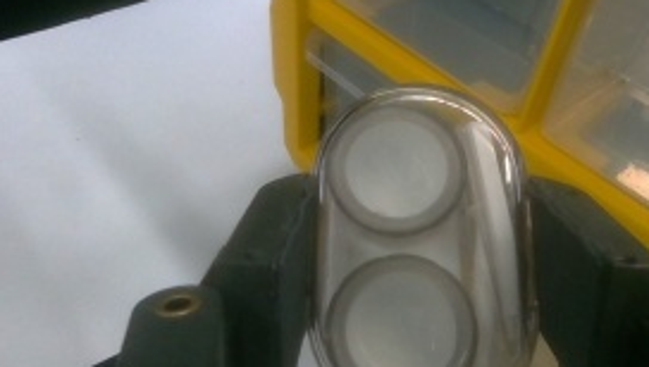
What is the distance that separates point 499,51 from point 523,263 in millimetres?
122

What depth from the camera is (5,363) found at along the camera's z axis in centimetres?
24.8

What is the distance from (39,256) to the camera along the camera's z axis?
28.7 centimetres

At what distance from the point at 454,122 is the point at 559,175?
10.5 centimetres

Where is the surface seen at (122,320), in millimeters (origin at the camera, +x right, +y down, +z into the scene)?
(-98, 67, 263)

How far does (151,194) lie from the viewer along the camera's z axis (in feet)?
1.04

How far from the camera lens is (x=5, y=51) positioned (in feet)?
1.33

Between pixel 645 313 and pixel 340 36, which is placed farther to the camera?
pixel 340 36

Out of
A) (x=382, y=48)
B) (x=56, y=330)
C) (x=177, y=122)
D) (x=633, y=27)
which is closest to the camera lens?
(x=633, y=27)

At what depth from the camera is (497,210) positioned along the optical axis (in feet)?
0.28

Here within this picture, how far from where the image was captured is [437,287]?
3.13 inches

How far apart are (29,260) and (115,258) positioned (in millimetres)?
43

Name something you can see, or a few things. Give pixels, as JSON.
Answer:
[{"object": "clear oval case", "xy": [416, 256]}]

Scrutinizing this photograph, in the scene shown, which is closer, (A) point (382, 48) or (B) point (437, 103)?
(B) point (437, 103)

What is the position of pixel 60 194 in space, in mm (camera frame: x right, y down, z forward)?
(-152, 6, 316)

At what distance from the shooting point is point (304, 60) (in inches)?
10.52

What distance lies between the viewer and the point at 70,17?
1.469ft
